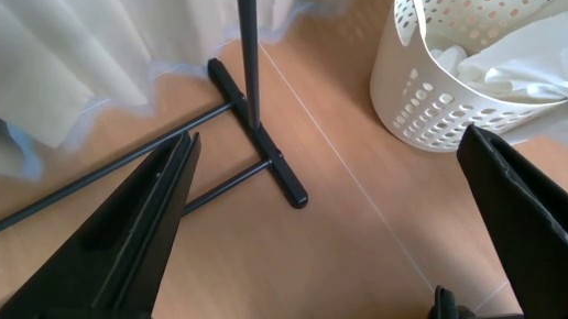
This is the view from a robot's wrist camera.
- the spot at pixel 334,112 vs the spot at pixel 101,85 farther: the spot at pixel 334,112
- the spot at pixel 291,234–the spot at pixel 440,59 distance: 57 centimetres
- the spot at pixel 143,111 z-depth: 85 centimetres
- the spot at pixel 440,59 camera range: 89 centimetres
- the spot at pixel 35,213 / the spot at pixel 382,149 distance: 76 centimetres
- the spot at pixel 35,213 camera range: 76 centimetres
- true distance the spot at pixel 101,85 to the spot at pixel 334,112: 50 centimetres
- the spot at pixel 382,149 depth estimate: 84 centimetres
